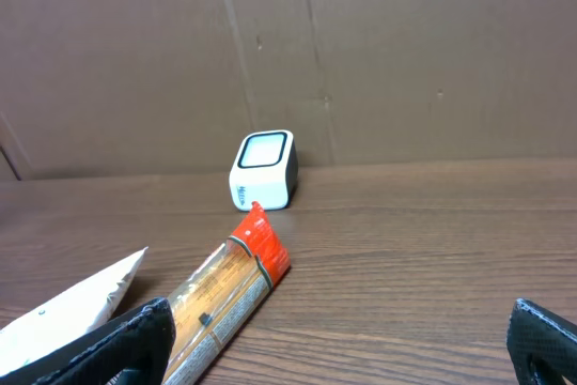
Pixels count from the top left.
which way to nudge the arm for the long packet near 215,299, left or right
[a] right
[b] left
[b]
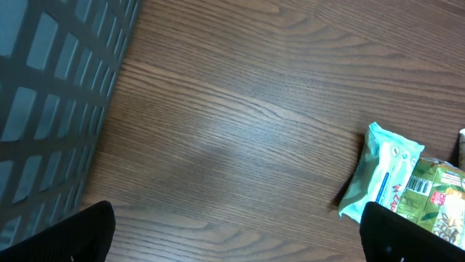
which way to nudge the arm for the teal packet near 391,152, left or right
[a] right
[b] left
[a]
